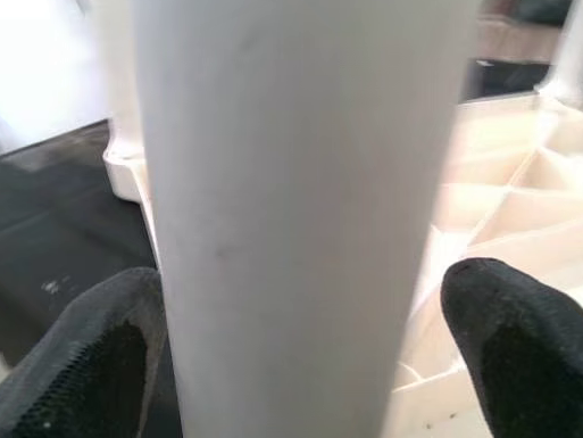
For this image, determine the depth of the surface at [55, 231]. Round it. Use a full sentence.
From where the picture was taken, the surface at [55, 231] is about 0.36 m away.

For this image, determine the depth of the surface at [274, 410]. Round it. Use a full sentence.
From where the picture was taken, the surface at [274, 410] is about 0.07 m away.

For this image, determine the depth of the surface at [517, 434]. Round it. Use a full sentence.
From where the picture was taken, the surface at [517, 434] is about 0.07 m away.

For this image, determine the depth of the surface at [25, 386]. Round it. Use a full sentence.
From where the picture was taken, the surface at [25, 386] is about 0.06 m away.

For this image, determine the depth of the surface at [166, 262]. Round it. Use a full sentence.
From where the picture was taken, the surface at [166, 262] is about 0.07 m away.

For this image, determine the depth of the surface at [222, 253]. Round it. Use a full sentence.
From where the picture was taken, the surface at [222, 253] is about 0.06 m away.

